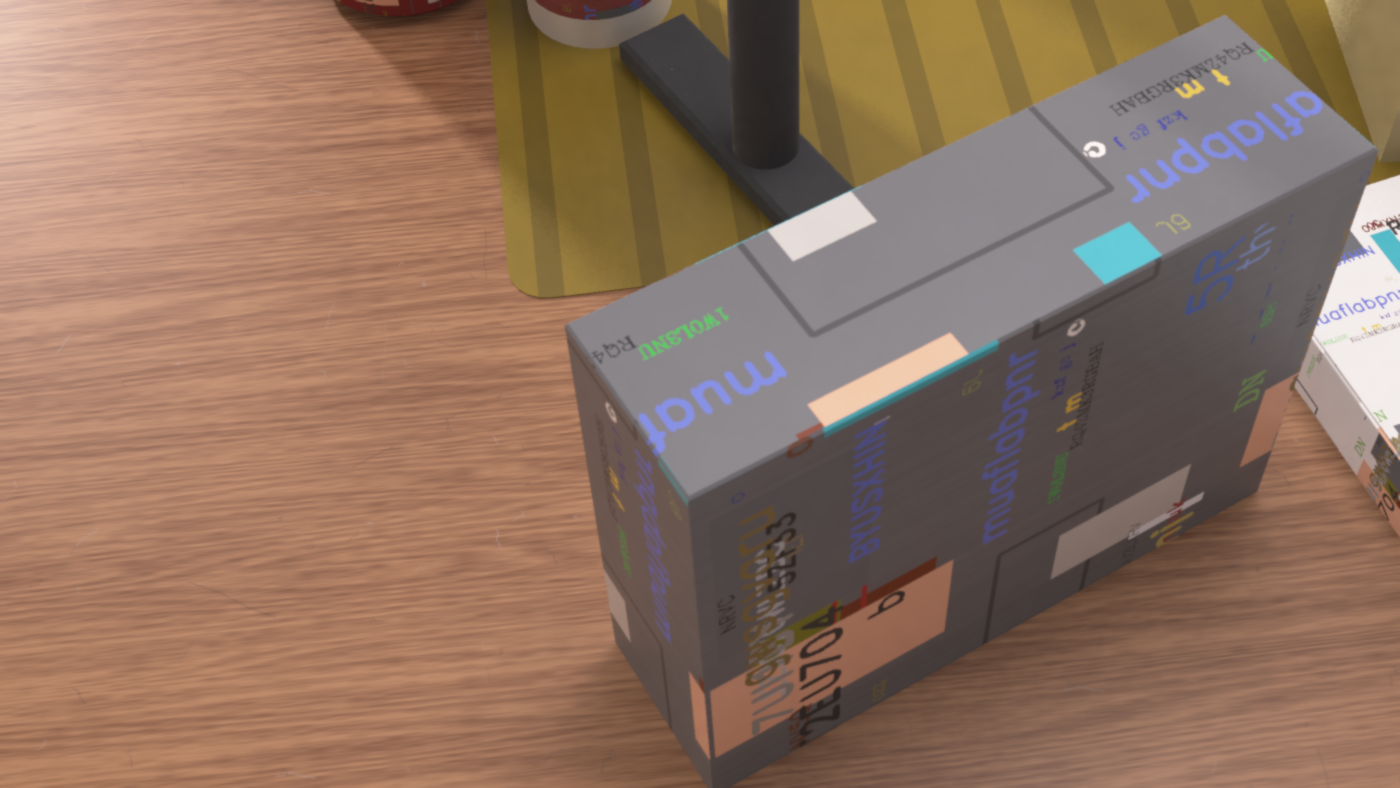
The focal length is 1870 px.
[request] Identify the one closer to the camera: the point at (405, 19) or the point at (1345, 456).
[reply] the point at (1345, 456)
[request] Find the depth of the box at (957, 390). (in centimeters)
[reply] around 45 cm
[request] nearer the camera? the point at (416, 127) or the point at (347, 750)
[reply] the point at (347, 750)
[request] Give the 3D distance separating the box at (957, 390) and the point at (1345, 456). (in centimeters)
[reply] around 22 cm
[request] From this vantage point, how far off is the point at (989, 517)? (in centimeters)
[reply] around 51 cm
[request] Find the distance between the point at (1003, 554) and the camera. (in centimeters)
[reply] around 54 cm
